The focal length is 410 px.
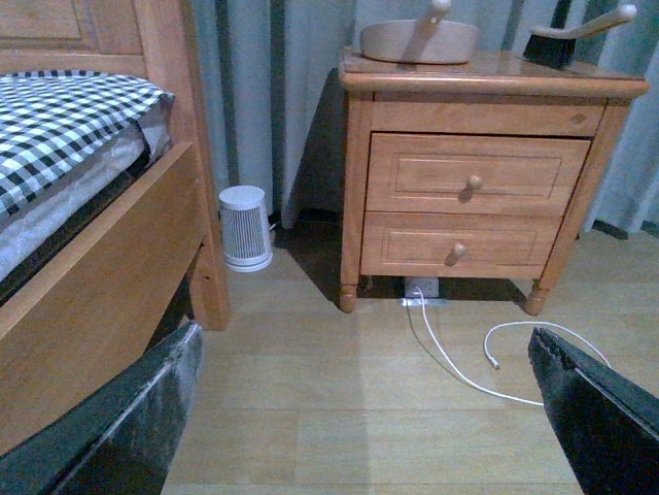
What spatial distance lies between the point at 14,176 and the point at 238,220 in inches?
26.98

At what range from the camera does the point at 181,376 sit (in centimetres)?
8.8

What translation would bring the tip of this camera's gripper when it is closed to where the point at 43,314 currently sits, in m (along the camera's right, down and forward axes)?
(-0.230, 0.026, 0.214)

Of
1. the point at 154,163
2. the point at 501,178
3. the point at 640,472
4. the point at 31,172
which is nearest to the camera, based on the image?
the point at 640,472

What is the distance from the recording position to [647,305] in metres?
0.937

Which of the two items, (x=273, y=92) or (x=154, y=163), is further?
(x=273, y=92)

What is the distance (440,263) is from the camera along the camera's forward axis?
0.859 meters

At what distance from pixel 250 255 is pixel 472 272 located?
541mm

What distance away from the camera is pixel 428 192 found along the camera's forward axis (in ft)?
2.527

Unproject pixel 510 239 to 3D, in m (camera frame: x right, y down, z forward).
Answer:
(0.362, -0.026, 0.819)

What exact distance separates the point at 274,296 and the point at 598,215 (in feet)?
3.101

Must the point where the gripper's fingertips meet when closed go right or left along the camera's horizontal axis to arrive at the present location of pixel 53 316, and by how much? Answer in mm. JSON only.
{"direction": "left", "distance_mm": 230}

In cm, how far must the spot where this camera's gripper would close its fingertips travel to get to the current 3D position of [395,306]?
86.3

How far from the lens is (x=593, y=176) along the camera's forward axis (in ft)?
2.424

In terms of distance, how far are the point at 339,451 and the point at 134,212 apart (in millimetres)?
466

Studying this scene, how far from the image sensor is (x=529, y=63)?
80.1 centimetres

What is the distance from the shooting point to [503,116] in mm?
693

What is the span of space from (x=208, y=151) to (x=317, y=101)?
0.447m

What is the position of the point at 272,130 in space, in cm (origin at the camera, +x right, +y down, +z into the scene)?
(-15.5, -33.2, 111.4)

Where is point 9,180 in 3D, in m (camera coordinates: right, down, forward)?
(-0.245, -0.055, 0.312)

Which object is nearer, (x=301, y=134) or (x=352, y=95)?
(x=352, y=95)

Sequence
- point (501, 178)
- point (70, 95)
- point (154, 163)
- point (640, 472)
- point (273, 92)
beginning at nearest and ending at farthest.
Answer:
point (640, 472) < point (70, 95) < point (154, 163) < point (501, 178) < point (273, 92)

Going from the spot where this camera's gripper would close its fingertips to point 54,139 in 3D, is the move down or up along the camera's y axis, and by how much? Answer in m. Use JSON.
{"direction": "up", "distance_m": 0.124}

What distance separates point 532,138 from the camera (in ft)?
2.339

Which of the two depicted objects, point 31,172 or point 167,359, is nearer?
point 167,359

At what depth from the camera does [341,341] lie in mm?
853

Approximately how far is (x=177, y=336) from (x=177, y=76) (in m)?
0.605
